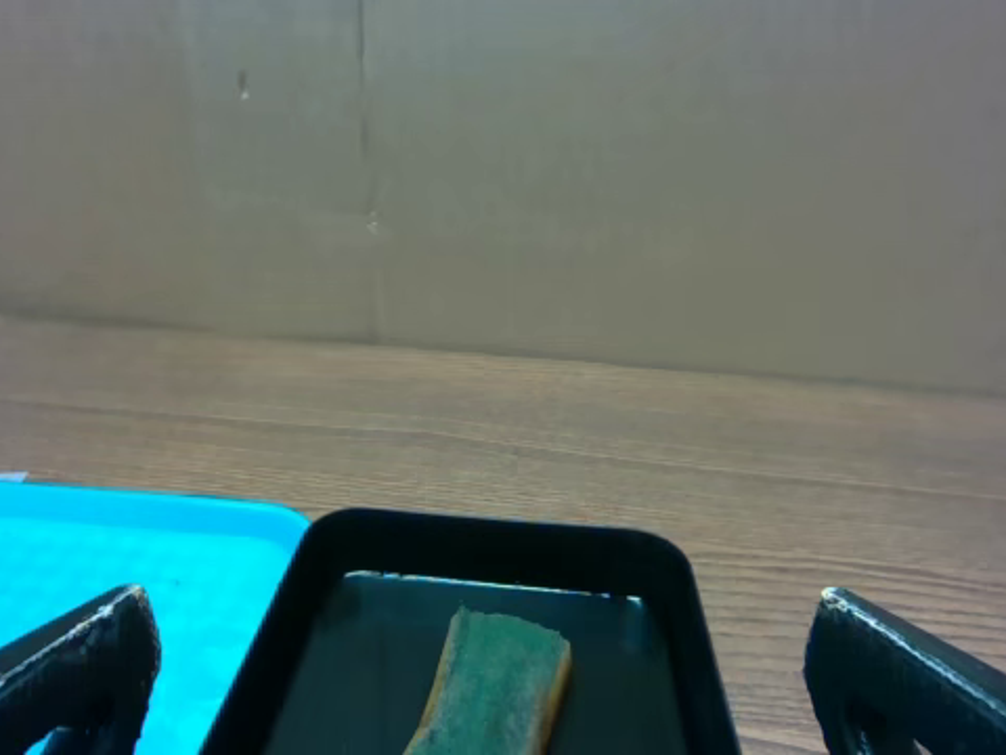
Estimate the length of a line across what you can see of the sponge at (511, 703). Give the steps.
Physical size: about 4.9 cm
Edge pixels: (436, 678), (554, 717)
Size in the image = sqrt((554 - 436)^2 + (717 - 678)^2) = 124 px
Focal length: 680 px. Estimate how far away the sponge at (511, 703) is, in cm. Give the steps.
Distance from the camera = focal length * physical size / size in the image = 680 * 4.9 / 124 = 26.9 cm
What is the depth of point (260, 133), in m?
0.586
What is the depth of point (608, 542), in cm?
34.3
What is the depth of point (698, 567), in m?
0.383
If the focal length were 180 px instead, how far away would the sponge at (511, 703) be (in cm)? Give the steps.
Distance from the camera = focal length * physical size / size in the image = 180 * 4.9 / 124 = 7.1 cm
